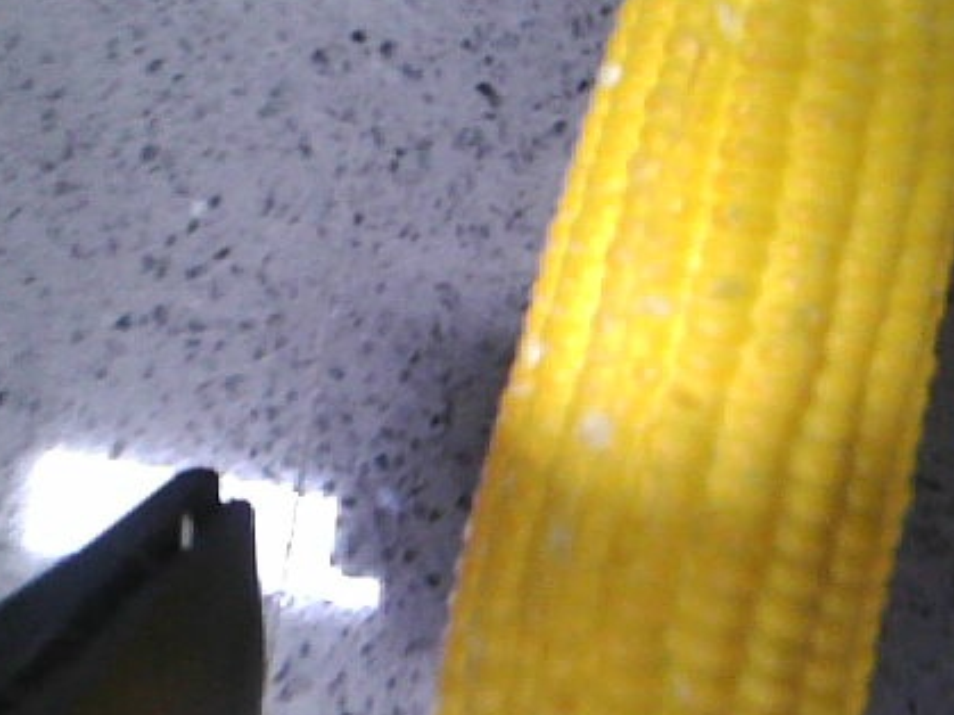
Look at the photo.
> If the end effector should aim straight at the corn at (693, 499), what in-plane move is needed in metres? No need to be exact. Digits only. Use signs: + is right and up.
[0.01, 0.00]
